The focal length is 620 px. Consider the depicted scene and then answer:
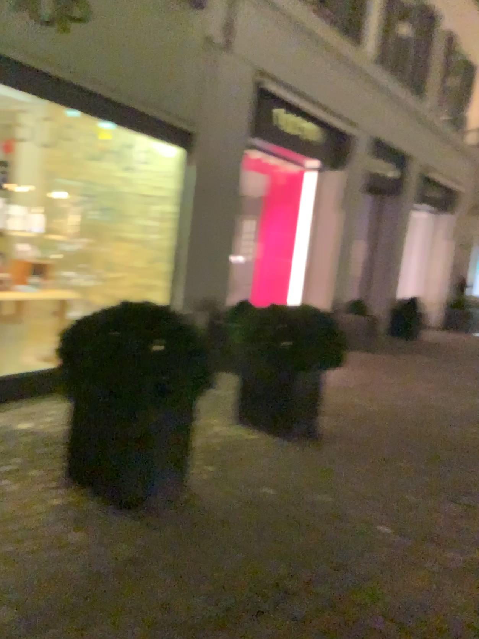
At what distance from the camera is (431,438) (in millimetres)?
4774

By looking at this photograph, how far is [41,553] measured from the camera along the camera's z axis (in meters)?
2.57

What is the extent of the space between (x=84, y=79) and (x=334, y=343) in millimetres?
2642

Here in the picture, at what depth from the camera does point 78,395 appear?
10.8 ft

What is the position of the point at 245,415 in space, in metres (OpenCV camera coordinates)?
(0.04, 0.74, 4.72)

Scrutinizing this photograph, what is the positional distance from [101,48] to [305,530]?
3.69m

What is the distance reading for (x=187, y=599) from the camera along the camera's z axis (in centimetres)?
240

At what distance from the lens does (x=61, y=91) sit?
4.36 m

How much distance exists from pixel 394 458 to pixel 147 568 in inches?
87.3

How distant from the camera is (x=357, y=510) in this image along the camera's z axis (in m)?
3.36

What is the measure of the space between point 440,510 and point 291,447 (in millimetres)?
1093

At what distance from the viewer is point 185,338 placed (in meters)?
3.14

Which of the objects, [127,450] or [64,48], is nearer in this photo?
[127,450]

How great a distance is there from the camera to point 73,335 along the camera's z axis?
10.7ft

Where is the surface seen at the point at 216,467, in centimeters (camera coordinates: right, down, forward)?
(-14, 89, 370)

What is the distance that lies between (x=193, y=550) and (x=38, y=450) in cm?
130

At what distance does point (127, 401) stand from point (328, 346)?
180cm

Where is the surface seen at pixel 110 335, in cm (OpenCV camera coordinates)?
(-65, 8, 310)

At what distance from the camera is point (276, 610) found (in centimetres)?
238
